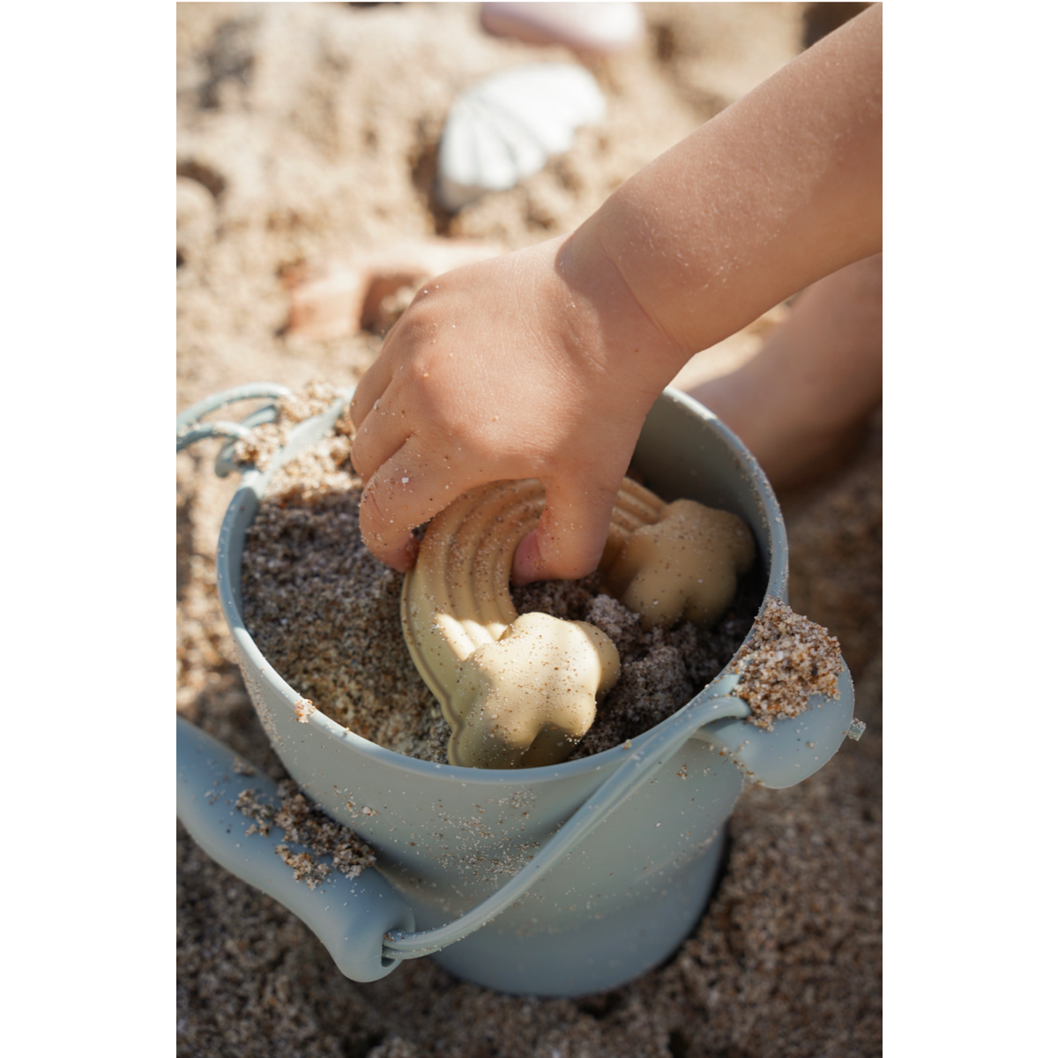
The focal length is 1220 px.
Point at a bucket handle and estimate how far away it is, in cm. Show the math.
Position in the image: (367, 896)
Opposite edges: (219, 862), (748, 714)
Size in pixels = √((748 - 219)² + (862 - 714)²) = 549 px
True size ≈ 14.3 cm
Depth = focal length · true size / size in pixels = 1220 · 14.3 / 549 = 31.8 cm
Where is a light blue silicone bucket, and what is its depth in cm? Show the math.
Position in the image: (510, 830)
Opposite edges: (208, 852), (848, 704)
Size in pixels = √((848 - 208)² + (852 - 704)²) = 657 px
True size ≈ 17.4 cm
Depth = focal length · true size / size in pixels = 1220 · 17.4 / 657 = 32.3 cm
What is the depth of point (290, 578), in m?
0.365
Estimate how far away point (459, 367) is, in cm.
31.7
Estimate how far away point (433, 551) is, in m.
0.349
